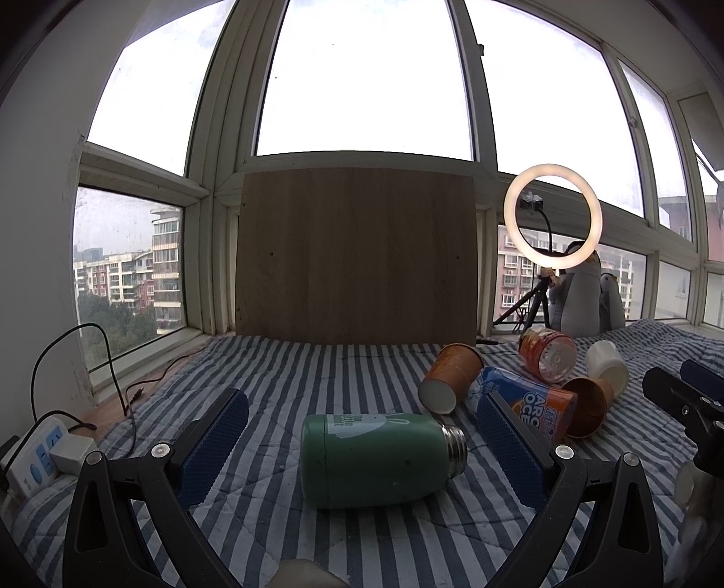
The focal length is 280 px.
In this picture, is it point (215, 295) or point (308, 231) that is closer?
point (308, 231)

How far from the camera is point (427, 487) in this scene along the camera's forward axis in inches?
6.57

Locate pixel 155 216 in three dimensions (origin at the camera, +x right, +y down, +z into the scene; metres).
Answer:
(-0.448, -0.199, 0.455)

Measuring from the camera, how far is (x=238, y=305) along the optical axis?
58.7 centimetres

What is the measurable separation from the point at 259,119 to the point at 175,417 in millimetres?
722

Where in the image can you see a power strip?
[41, 457]

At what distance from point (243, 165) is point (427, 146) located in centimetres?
47.4

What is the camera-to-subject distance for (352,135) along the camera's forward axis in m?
0.61

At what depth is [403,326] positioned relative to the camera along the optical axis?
0.59 meters

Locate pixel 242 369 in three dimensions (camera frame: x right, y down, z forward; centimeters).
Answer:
(-19.8, 10.1, 42.2)

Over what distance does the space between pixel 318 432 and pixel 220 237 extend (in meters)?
0.62

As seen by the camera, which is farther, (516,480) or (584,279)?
(584,279)

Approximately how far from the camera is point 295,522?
154 mm

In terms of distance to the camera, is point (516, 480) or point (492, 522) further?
point (492, 522)

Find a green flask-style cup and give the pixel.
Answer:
[380, 457]

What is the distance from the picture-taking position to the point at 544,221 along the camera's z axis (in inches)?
22.65

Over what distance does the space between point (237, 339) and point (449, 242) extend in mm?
501

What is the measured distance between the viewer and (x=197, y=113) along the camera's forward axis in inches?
19.71

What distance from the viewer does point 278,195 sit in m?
0.57
